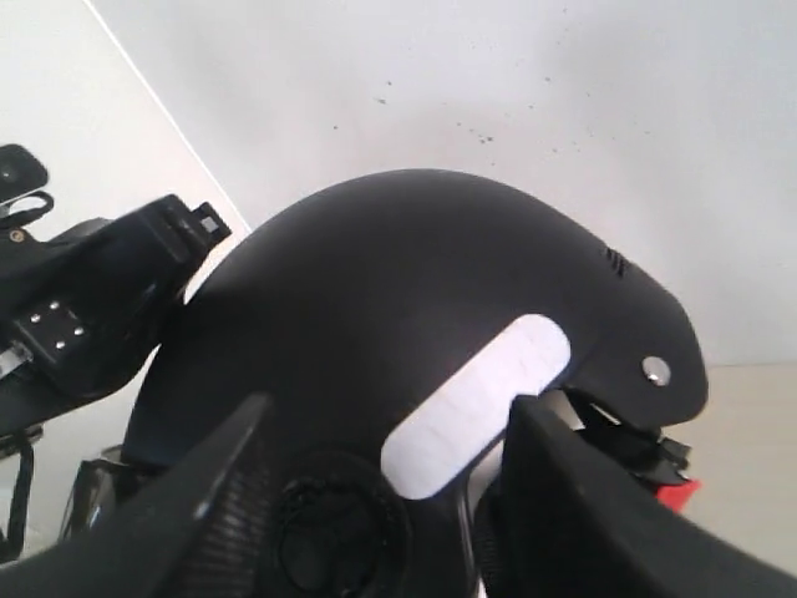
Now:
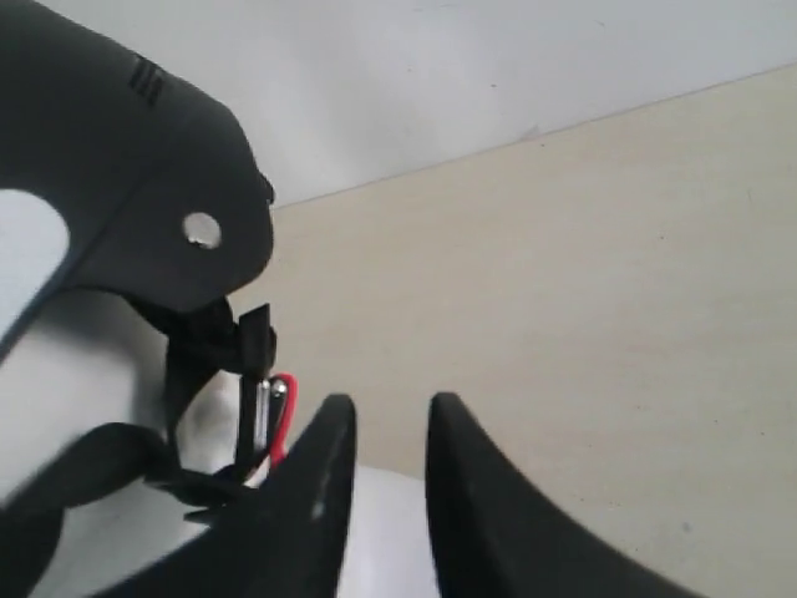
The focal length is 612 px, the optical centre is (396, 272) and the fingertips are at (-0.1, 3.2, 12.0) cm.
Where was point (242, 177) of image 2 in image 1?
[685, 339]
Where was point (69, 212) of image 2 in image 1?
[570, 336]
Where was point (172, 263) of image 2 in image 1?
[632, 389]
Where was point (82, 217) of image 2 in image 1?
[578, 341]
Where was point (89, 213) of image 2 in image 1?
[582, 339]
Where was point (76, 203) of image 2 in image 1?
[575, 331]
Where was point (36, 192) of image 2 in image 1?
[552, 319]
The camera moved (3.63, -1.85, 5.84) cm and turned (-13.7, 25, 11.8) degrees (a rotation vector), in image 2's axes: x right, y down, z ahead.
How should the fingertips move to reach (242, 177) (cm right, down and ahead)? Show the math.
In image 1: (685, 339)
Lens distortion: small
Without the rotation = (685, 339) rotated by (13.7, -25, -11.8) degrees = (393, 162)
Parallax in x = 393 - 242 = 151 px
Pixels from centre = 393 - 396 = -3 px
Depth = (focal length * move right - pixels from centre * move ahead) / parallax = (612 * 3.63 - (-3) * 5.84) / 151 = (2221.56 - (-17.52)) / 151 = 2239.08 / 151 = 14.8 cm
Right of the camera = (x - centre x) * depth / focal length = (242 - 396) * 14.8 / 612 = -3.7 cm
Down from the camera = (y - centre y) * depth / focal length = (177 - 272) * 14.8 / 612 = -2.3 cm
From the fingertips = (right, down, depth) - fingertips = (-3.7, -2.3, 14.8) - (-0.1, 3.2, 12.0) = (-3.6, -5.5, 2.8) cm
Would the fingertips close on that exact spot? no
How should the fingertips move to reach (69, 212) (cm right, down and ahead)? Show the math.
In image 1: (570, 336)
Lens distortion: small
Without the rotation = (570, 336) rotated by (13.7, -25, -11.8) degrees = (292, 179)
Parallax in x = 292 - 69 = 223 px
Pixels from centre = 292 - 396 = -104 px
Depth = (focal length * move right - pixels from centre * move ahead) / parallax = (612 * 3.63 - (-104) * 5.84) / 223 = (2221.56 - (-607.36)) / 223 = 2828.92 / 223 = 12.7 cm
Right of the camera = (x - centre x) * depth / focal length = (69 - 396) * 12.7 / 612 = -6.8 cm
Down from the camera = (y - centre y) * depth / focal length = (212 - 272) * 12.7 / 612 = -1.2 cm
From the fingertips = (right, down, depth) - fingertips = (-6.8, -1.2, 12.7) - (-0.1, 3.2, 12.0) = (-6.7, -4.4, 0.7) cm
Would the fingertips close on that exact spot? no
